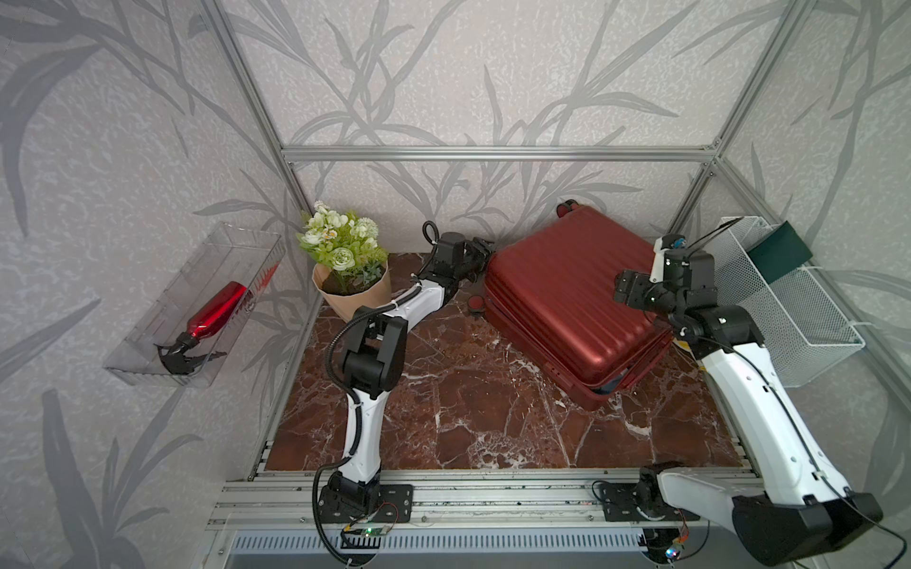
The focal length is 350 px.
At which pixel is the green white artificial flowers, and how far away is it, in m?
(348, 244), 0.866 m
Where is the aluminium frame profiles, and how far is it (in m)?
(336, 153), 0.957 m
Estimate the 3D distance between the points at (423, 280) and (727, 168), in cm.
85.8
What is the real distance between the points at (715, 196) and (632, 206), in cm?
22.4
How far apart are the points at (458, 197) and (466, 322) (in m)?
0.39
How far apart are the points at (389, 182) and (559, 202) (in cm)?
53.1
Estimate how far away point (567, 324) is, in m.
0.80
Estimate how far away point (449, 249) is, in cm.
78.2
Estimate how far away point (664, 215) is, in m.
1.16
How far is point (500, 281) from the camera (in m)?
0.89
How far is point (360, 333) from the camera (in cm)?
57.8
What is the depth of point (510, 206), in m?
1.13
